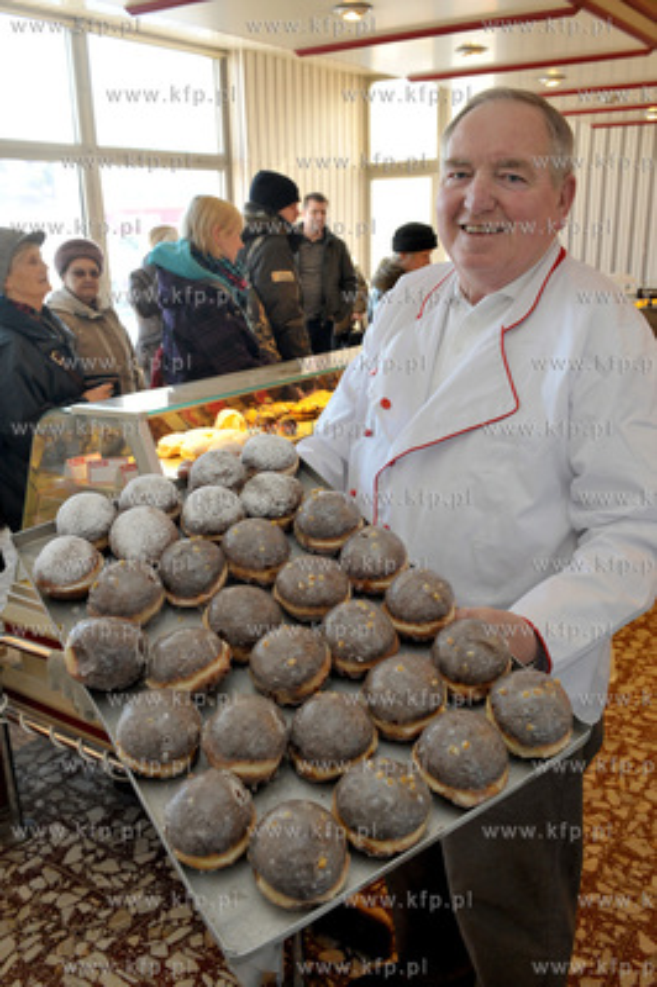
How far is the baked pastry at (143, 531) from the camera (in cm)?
110.3
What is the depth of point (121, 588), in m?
0.99
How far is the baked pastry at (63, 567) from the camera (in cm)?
105.0
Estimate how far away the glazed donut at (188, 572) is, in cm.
103.7
